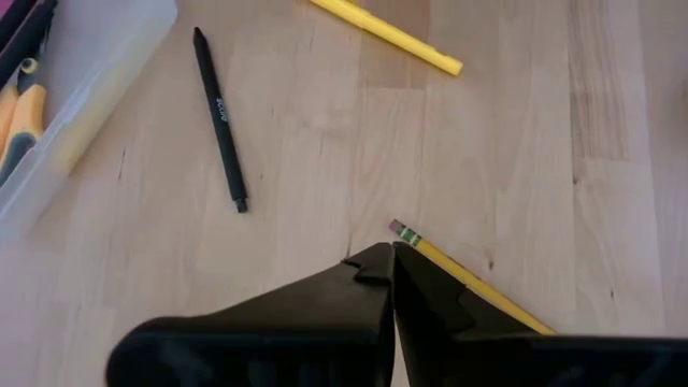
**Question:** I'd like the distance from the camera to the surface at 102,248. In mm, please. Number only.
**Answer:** 231

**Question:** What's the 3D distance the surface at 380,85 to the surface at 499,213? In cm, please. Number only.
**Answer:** 11.7

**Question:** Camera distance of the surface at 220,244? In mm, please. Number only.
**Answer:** 226

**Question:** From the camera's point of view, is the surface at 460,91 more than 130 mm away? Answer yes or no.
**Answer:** Yes.

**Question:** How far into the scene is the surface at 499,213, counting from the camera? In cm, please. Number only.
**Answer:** 21.9

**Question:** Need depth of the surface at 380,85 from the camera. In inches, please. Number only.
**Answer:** 9.5

